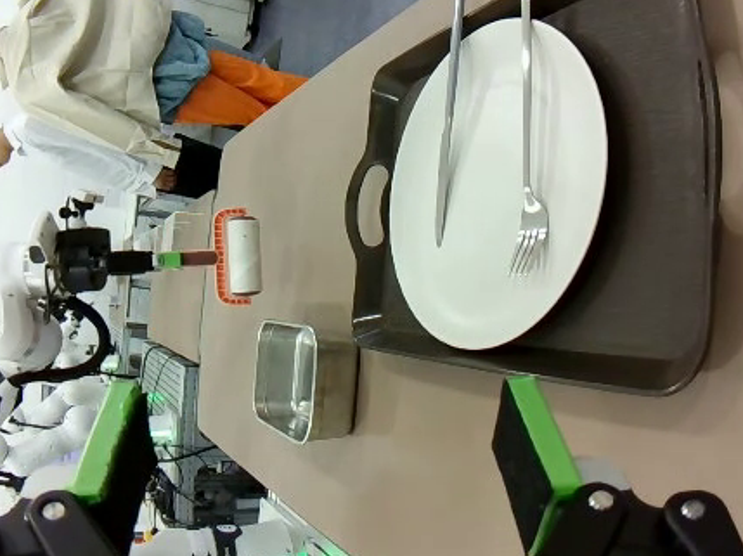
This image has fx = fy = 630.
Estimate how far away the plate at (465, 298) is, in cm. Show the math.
Actual size ≈ 21.0 cm
Edge pixels: (463, 346), (521, 79)
Size in pixels = √((521 − 463)² + (346 − 79)²) = 273 px
Distance from the camera = focal length × actual size ÷ size in pixels = 630 × 21.0 ÷ 273 = 48.5 cm
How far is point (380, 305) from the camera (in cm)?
62.3
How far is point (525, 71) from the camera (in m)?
0.443
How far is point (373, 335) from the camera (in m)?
0.614
